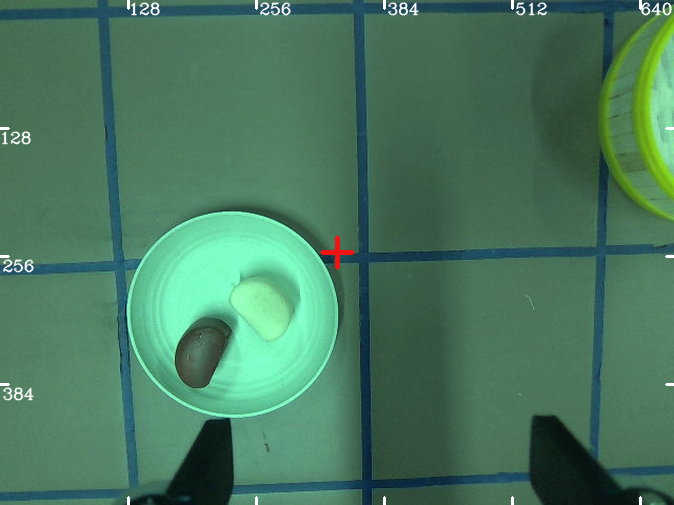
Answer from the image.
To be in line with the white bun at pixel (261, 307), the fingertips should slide 3.3in left.
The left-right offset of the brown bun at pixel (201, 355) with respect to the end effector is 5.5in left.
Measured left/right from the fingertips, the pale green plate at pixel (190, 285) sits 6.3in left.
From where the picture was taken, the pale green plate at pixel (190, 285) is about 19.0in away.
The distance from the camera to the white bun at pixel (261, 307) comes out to 17.6in.
